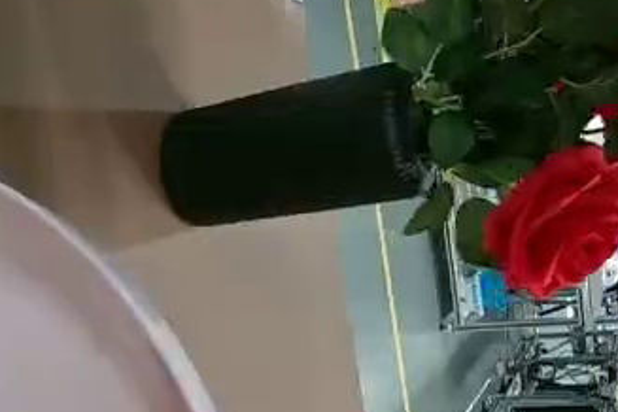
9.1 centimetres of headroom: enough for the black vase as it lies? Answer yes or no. No
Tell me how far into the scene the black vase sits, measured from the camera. Depth: 48.7 centimetres.
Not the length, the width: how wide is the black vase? Maybe 8.9 centimetres.
